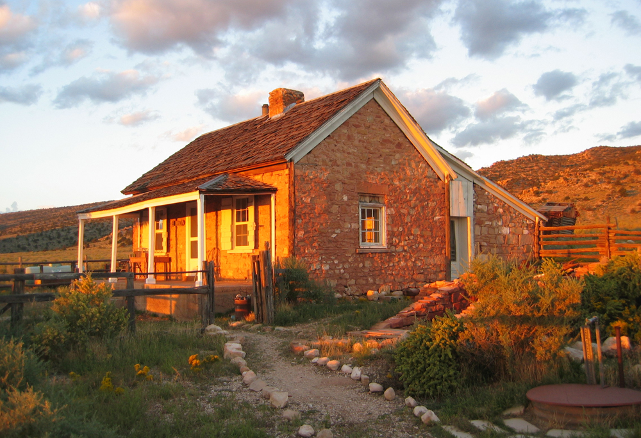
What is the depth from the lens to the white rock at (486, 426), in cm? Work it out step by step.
Opposite edges: (470, 421), (508, 431)
Actual size across the view ≈ 36.3 cm
Size in the image = √((508 - 470)² + (431 - 421)²) = 39 px
Focal length ≈ 530 px
Depth = focal length × actual size / size in the image = 530 × 36.3 / 39 = 493.3 cm
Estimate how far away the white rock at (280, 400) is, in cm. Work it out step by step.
Opposite edges: (269, 399), (288, 399)
Actual size across the view ≈ 20.2 cm
Size in the image = 288 - 269 = 19 px
Depth = focal length × actual size / size in the image = 530 × 20.2 / 19 = 563.5 cm
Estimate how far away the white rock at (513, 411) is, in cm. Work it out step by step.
Opposite edges: (502, 413), (524, 409)
Actual size across the view ≈ 22.2 cm
Size in the image = √((524 - 502)² + (413 - 409)²) = 22 px
Depth = focal length × actual size / size in the image = 530 × 22.2 / 22 = 534.8 cm
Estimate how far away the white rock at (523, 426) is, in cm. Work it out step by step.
Opposite edges: (503, 420), (539, 430)
Actual size across the view ≈ 34.5 cm
Size in the image = √((539 - 503)² + (430 - 420)²) = 37 px
Depth = focal length × actual size / size in the image = 530 × 34.5 / 37 = 494.2 cm
